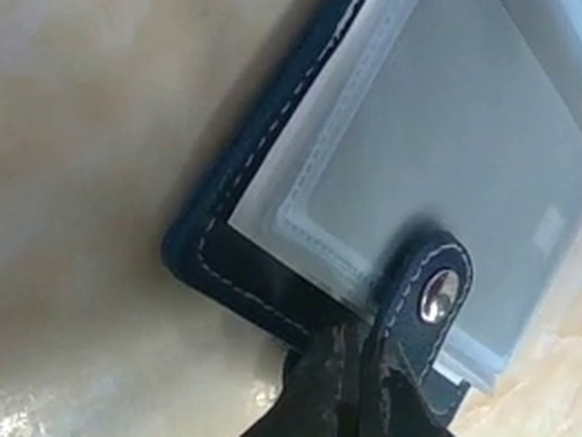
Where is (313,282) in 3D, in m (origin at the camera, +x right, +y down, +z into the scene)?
(0.004, 0.010, 0.145)

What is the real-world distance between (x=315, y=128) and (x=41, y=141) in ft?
0.12

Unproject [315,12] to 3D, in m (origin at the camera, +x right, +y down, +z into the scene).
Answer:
(0.004, -0.028, 0.133)

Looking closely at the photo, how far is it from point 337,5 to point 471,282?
63 mm

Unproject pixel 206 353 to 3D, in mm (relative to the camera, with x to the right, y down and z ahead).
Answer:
(-13, 21, 149)

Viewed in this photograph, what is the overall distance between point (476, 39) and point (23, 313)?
8.0 centimetres

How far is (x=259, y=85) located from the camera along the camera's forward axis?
0.13 metres

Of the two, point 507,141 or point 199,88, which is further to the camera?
point 507,141

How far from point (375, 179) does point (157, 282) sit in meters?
0.04

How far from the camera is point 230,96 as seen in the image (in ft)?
0.43

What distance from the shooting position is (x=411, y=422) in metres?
0.10

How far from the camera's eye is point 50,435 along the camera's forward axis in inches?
5.23

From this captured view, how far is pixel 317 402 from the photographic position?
110 mm

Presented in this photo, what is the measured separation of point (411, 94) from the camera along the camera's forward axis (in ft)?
0.48

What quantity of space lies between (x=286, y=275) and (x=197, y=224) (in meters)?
0.02

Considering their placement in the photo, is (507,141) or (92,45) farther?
(507,141)

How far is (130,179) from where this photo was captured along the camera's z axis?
0.410ft

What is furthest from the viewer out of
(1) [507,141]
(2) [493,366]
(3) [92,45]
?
(2) [493,366]

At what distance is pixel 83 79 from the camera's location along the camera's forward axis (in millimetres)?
114

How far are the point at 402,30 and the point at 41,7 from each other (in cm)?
5.4

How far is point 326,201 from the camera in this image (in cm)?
13.9

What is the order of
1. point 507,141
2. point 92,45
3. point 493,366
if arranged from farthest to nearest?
point 493,366 → point 507,141 → point 92,45
